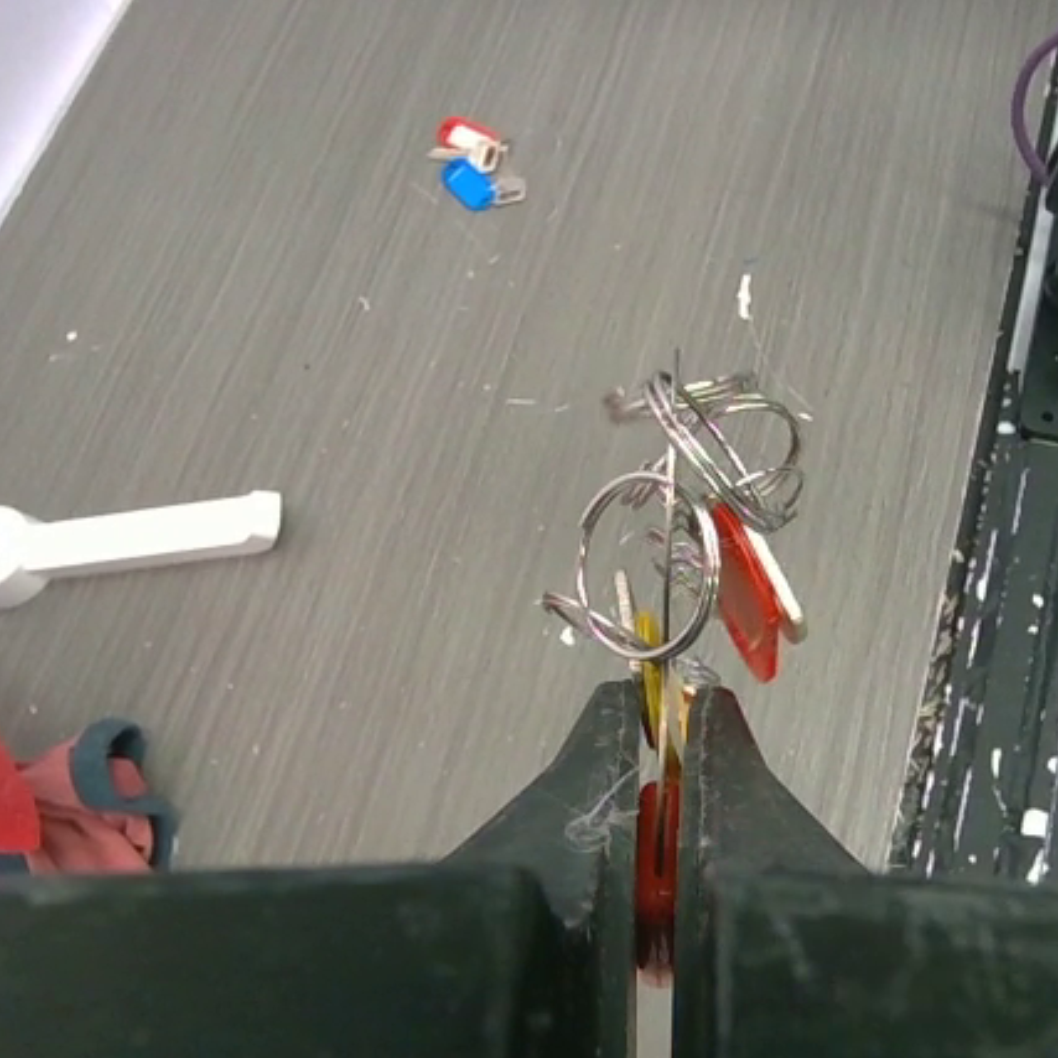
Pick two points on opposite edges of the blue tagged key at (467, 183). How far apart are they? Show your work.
Actual size ≈ 5.6 cm
Opposite edges: (441, 173), (515, 203)
Size in pixels = √((515 - 441)² + (203 - 173)²) = 80 px
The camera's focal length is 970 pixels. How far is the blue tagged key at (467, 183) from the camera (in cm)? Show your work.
Depth = focal length × actual size / size in pixels = 970 × 5.6 / 80 = 67.9 cm
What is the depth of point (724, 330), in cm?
58.5
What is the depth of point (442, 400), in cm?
59.5
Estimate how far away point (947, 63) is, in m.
0.63
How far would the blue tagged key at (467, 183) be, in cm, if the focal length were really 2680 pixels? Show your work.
Depth = focal length × actual size / size in pixels = 2680 × 5.6 / 80 = 187.6 cm
